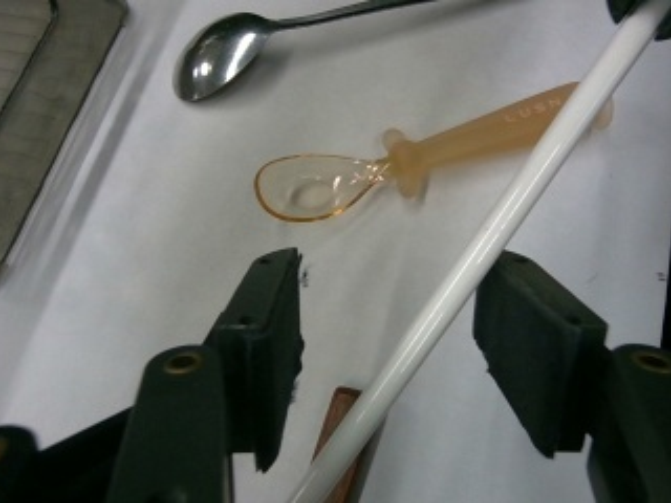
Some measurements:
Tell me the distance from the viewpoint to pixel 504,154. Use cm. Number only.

17.0

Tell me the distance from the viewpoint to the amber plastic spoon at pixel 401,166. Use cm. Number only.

16.3

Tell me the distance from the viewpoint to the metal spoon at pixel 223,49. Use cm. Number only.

19.7

